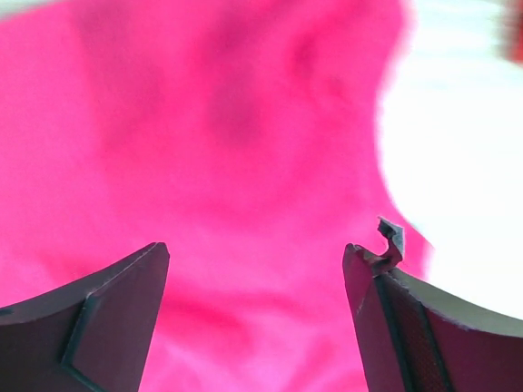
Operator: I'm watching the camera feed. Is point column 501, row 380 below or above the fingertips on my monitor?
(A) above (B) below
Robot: (B)
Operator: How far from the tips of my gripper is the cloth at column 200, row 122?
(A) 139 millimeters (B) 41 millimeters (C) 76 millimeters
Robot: (C)
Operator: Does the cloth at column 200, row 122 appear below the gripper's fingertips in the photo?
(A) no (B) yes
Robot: (A)
